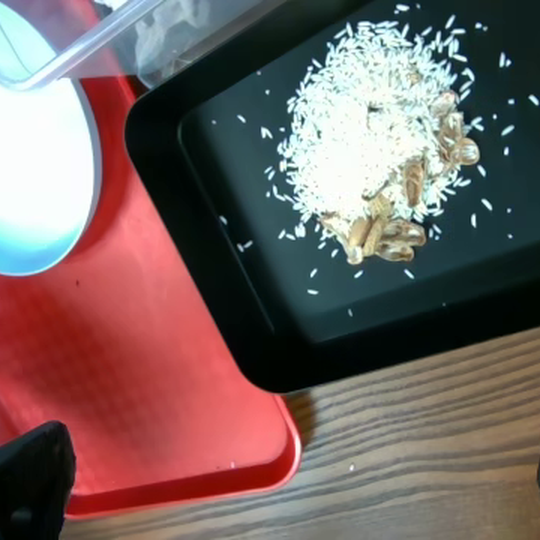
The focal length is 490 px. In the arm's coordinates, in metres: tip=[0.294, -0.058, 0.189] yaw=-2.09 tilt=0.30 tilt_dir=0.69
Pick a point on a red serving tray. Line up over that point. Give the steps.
Red serving tray: pixel (81, 345)
Where the gripper would land: (404, 226)
Error right in the picture: about -0.246 m
Error up in the picture: about -0.119 m
Picture right, in the arm's axes = (cos(yaw), sin(yaw)) = (cos(-2.09), sin(-2.09)) = (-0.496, -0.868)
Picture up, in the arm's axes = (-sin(yaw), cos(yaw)) = (0.868, -0.496)
Move = error right * picture right + error up * picture up = -0.246 * (-0.496, -0.868) + (-0.119) * (0.868, -0.496) = (0.019, 0.273) m
Target = tip + move = (0.294, -0.058) + (0.019, 0.273) = (0.313, 0.215) m
Length of the move = sqrt(0.019^2 + 0.273^2) = 0.274 m
Lined up before moving (within 0.02 m)? 0.274 >= 0.02, so no
